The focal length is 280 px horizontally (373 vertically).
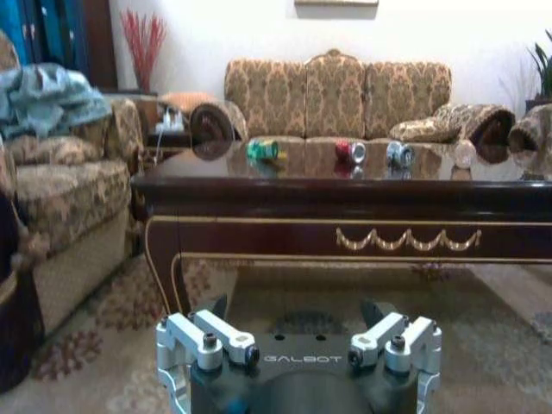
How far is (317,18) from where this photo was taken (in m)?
2.704

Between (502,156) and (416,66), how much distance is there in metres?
1.487

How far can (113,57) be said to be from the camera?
2.727 meters

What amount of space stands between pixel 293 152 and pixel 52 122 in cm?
112.3

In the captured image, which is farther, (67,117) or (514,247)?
(67,117)

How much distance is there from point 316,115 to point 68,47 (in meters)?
2.209

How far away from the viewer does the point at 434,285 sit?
145.1cm

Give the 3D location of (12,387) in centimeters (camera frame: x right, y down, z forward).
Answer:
(-87.0, 43.6, 91.0)

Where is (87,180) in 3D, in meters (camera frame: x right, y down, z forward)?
(-0.785, -0.088, 1.136)

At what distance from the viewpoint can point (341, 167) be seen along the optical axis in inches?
37.51

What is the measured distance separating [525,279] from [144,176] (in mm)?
1900

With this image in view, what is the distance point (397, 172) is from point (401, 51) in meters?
2.294

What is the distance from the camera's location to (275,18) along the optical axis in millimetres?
2705

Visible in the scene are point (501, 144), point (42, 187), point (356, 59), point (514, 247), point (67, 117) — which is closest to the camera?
point (514, 247)

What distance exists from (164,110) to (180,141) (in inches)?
17.56

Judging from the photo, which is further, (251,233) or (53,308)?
(53,308)

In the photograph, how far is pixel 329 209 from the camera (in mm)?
864

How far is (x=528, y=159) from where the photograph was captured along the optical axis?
1171 millimetres

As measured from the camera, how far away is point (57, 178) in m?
1.077

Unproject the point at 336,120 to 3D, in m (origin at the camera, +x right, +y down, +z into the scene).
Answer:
(0.520, -0.608, 2.537)

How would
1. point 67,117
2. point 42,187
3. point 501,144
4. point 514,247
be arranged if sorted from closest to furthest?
point 514,247 < point 42,187 < point 67,117 < point 501,144

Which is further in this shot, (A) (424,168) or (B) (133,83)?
(B) (133,83)

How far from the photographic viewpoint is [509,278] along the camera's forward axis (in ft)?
4.940
